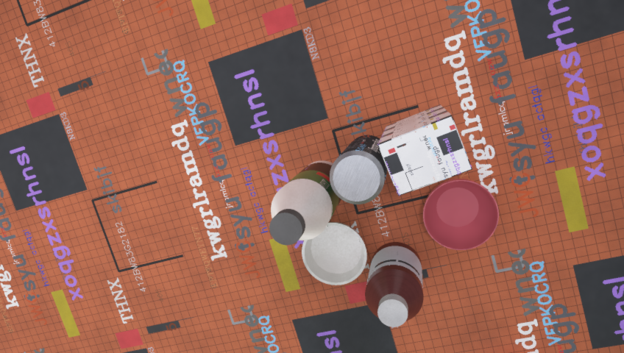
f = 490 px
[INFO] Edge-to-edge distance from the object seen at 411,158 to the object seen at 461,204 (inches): 1.2
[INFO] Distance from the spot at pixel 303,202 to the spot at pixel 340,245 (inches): 7.0
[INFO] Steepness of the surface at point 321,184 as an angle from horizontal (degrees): 90
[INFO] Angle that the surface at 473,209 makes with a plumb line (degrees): 90
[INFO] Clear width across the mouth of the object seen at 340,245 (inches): 2.9
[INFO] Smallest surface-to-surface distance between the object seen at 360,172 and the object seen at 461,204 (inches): 2.1
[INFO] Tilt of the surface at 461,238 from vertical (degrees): 28
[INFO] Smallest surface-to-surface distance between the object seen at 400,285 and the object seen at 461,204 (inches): 1.4
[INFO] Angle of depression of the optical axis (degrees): 74
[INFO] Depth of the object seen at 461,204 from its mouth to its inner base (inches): 1.4
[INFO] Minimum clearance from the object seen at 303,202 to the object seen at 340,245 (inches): 0.6
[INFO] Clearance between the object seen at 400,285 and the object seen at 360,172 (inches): 3.4
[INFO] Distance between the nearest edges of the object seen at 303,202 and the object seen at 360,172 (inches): 0.4
